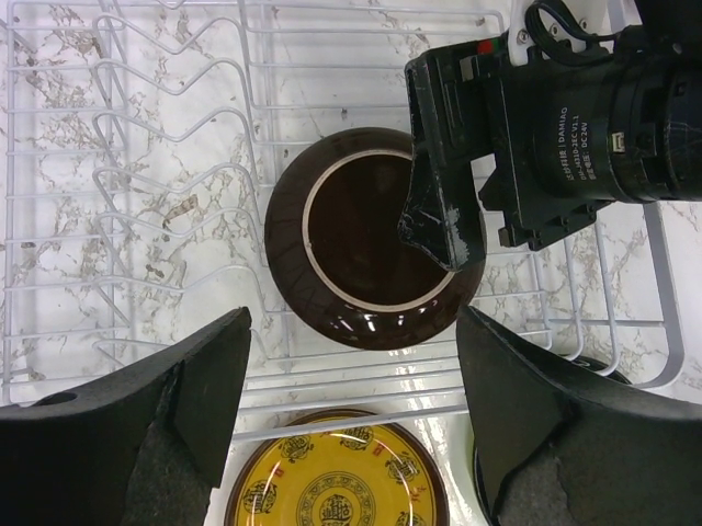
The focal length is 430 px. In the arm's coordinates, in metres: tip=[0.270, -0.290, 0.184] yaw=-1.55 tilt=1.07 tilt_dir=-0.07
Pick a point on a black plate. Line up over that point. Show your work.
Black plate: pixel (362, 287)
Where the gripper would land: (326, 328)
Gap right in the picture: about 0.020 m
Gap up in the picture: about 0.024 m
Picture right, in the arm's axes = (cos(yaw), sin(yaw)) = (cos(-1.55), sin(-1.55)) = (0.021, -1.000)
Picture up, in the arm's axes = (-sin(yaw), cos(yaw)) = (1.000, 0.021)
Move = gap right * picture right + gap up * picture up = 0.020 * (0.021, -1.000) + 0.024 * (1.000, 0.021) = (0.024, -0.019) m
Goal = tip + move = (0.270, -0.290) + (0.024, -0.019) = (0.294, -0.309) m
Distance to move = sqrt(0.024^2 + (-0.019)^2) = 0.031 m
Lined up to begin with (within 0.02 m)? 0.031 >= 0.02, so no
